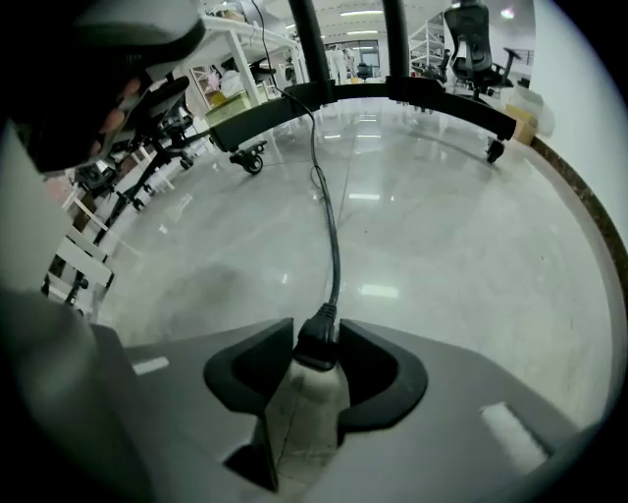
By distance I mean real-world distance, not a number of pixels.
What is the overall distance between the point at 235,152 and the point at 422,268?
1.009 ft

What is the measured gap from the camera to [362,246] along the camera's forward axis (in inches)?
5.18

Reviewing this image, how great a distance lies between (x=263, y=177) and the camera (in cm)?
24.5

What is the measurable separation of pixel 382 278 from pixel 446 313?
0.194ft

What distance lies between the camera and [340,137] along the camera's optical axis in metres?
0.301

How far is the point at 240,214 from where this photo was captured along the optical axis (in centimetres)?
19.4

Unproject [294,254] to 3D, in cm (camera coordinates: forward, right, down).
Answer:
(13.9, -2.1, 0.6)

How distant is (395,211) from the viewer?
147mm

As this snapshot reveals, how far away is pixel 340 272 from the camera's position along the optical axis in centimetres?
12.2

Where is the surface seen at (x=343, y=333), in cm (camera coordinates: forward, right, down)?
(9.7, 1.9, 6.1)

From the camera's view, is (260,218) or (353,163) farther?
(353,163)

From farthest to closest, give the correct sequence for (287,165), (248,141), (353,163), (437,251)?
(248,141) → (287,165) → (353,163) → (437,251)

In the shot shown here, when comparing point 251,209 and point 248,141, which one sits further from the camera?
point 248,141

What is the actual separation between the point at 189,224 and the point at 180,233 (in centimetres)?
2.5

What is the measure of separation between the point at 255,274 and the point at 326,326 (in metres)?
0.081

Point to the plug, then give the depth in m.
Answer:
[316, 349], 0.093 m

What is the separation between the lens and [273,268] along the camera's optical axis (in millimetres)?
135

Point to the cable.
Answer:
(334, 247)

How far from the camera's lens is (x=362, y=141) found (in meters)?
0.267
